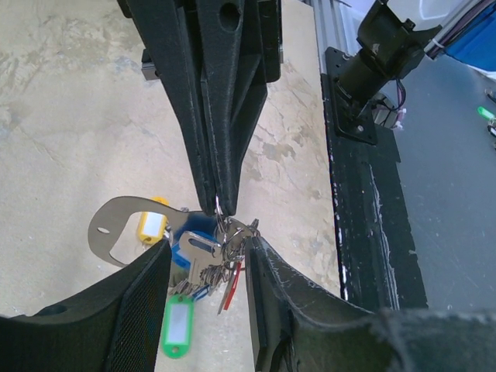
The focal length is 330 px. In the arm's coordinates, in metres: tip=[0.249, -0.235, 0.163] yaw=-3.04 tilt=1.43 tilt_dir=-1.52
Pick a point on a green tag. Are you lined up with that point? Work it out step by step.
Green tag: pixel (177, 318)
Spot straight below the gripper: (204, 254)
Offset right in the picture ≈ 0.017 m (as if seen from straight overhead; perspective puts the point's pixel left of the landing spot)
Offset up in the picture ≈ -0.002 m
Picture right, in the arm's axes = (cos(yaw), sin(yaw)) = (cos(-3.04), sin(-3.04)) = (-0.995, -0.101)
Picture up, in the arm's axes = (-sin(yaw), cos(yaw)) = (0.101, -0.995)
Move = offset right · picture right + offset up · picture up = 0.017 · (-0.995, -0.101) + (-0.002) · (0.101, -0.995) = (-0.017, 0.000) m
Goal = tip + move = (0.249, -0.235) + (-0.017, 0.000) = (0.232, -0.235) m
Distance to move = √((-0.017)² + 0.000²) = 0.017 m
Lined up (within 0.02 m)? 0.017 < 0.02, so yes
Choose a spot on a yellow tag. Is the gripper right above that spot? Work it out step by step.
Yellow tag: pixel (153, 222)
Spot straight below the gripper: (204, 254)
Offset right in the picture ≈ -0.014 m
Offset up in the picture ≈ 0.080 m
Picture right, in the arm's axes = (cos(yaw), sin(yaw)) = (cos(-3.04), sin(-3.04)) = (-0.995, -0.101)
Picture up, in the arm's axes = (-sin(yaw), cos(yaw)) = (0.101, -0.995)
Move = offset right · picture right + offset up · picture up = -0.014 · (-0.995, -0.101) + 0.080 · (0.101, -0.995) = (0.022, -0.078) m
Goal = tip + move = (0.249, -0.235) + (0.022, -0.078) = (0.271, -0.313) m
Distance to move = √(0.022² + (-0.078)²) = 0.081 m
Lined up (within 0.02 m)? 0.081 ≥ 0.02, so no
